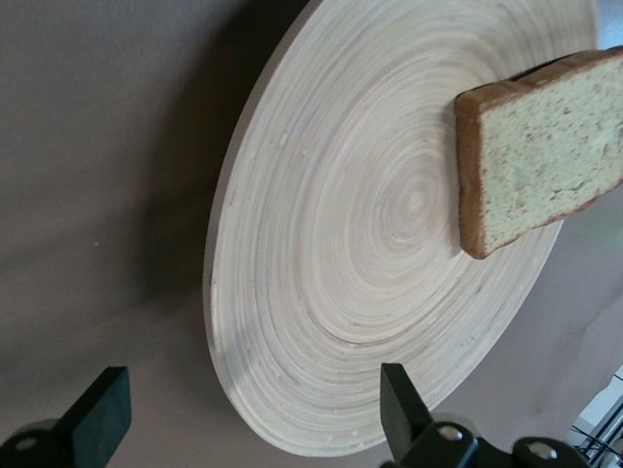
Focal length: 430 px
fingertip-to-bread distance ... 22.3 cm
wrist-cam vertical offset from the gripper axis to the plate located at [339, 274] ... 2.1 cm up
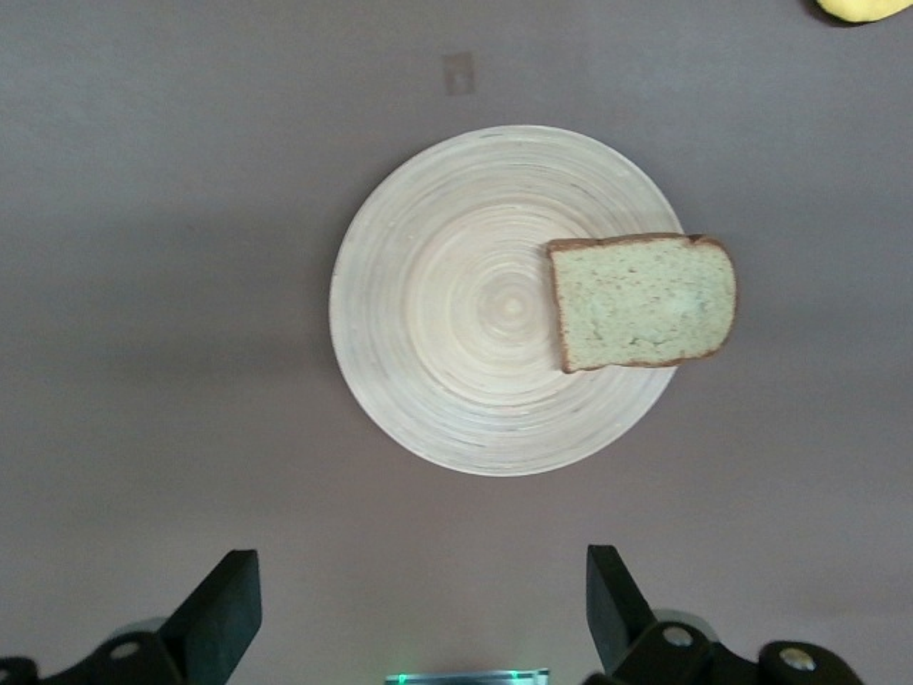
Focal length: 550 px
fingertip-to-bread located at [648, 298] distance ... 34.0 cm
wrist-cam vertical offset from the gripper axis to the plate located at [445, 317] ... 6.1 cm up
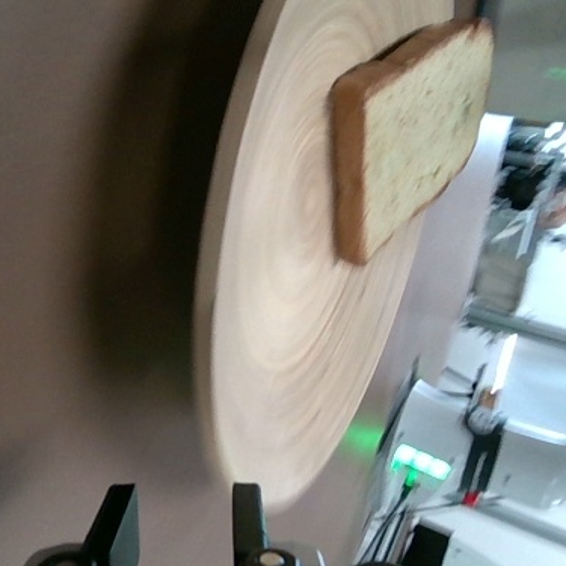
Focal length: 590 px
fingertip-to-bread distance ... 24.6 cm
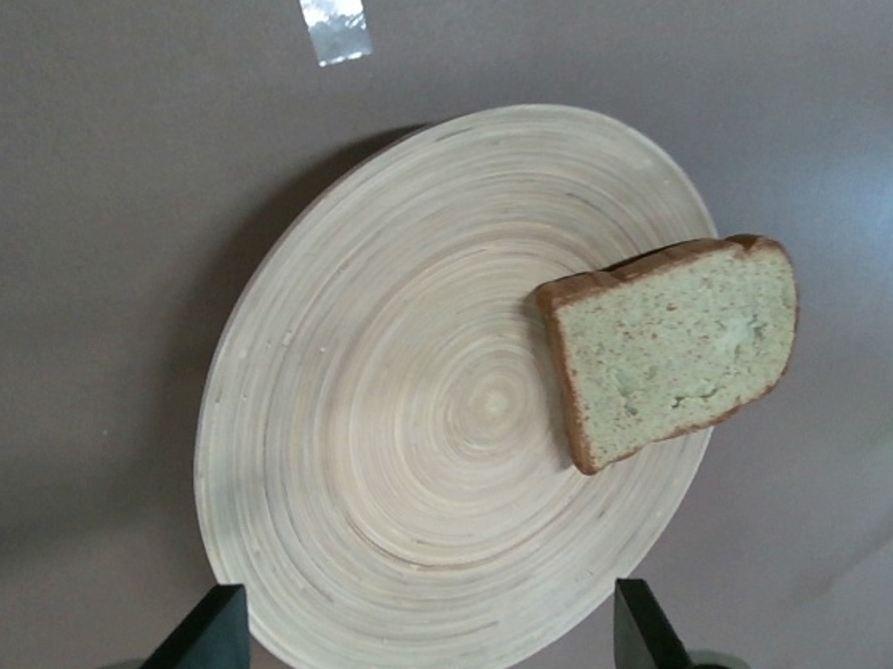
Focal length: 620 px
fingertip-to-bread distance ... 21.8 cm
